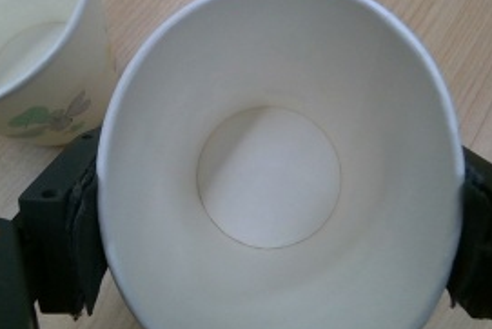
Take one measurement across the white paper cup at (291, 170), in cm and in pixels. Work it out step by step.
True size ≈ 7.1 cm
Edges: (98, 170), (462, 170)
Size in the image = 462 - 98 = 364 px
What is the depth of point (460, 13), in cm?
18.0
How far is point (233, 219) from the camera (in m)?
0.139
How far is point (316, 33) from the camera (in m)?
0.092
